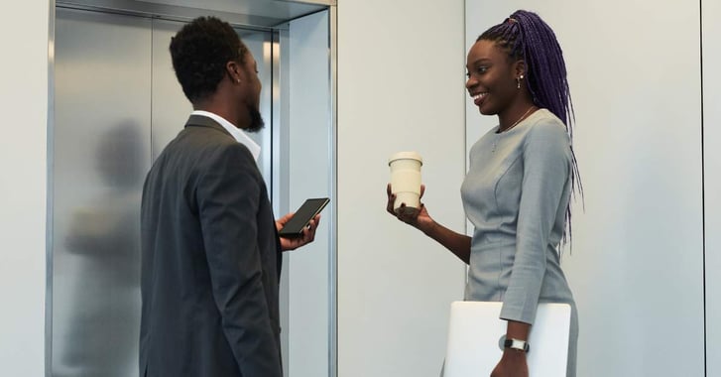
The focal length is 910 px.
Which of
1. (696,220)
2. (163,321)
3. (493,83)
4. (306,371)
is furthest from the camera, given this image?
(306,371)

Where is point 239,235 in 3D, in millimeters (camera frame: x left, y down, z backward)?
(249, 97, -1877)

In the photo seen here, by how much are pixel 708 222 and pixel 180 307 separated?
171 centimetres

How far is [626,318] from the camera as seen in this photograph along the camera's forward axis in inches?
122

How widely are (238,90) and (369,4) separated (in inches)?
72.5

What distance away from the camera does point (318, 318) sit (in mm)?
3799

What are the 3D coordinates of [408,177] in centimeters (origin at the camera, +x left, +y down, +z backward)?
(-13, -3, -249)

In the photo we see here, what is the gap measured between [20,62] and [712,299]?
2412 mm

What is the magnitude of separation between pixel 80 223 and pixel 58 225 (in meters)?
0.09

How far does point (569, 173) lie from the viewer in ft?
7.34

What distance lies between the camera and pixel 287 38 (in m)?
4.02

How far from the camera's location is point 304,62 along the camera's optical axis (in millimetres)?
3908

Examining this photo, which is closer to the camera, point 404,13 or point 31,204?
point 31,204

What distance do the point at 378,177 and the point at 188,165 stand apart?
76.0 inches

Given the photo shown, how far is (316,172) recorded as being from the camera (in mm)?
3836

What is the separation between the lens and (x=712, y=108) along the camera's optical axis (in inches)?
111

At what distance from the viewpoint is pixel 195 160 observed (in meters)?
1.93

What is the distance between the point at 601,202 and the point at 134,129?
1.86 metres

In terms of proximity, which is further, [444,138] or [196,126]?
[444,138]

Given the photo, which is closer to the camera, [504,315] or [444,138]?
[504,315]

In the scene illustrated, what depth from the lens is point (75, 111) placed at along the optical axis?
3578mm

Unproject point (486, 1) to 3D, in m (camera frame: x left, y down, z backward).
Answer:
(-0.55, -0.81, -3.94)

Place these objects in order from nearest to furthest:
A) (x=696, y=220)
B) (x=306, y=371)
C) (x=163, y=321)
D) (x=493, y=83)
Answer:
(x=163, y=321), (x=493, y=83), (x=696, y=220), (x=306, y=371)
